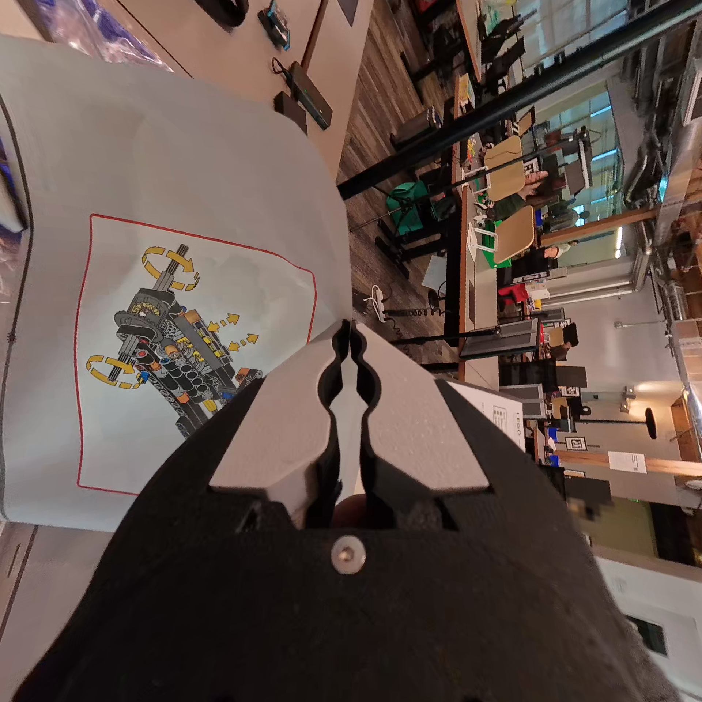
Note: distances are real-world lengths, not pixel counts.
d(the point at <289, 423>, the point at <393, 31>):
460 centimetres.
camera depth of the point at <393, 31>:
313 centimetres.
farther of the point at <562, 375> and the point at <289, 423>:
The point at <562, 375>.
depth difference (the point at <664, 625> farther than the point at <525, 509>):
489 centimetres.
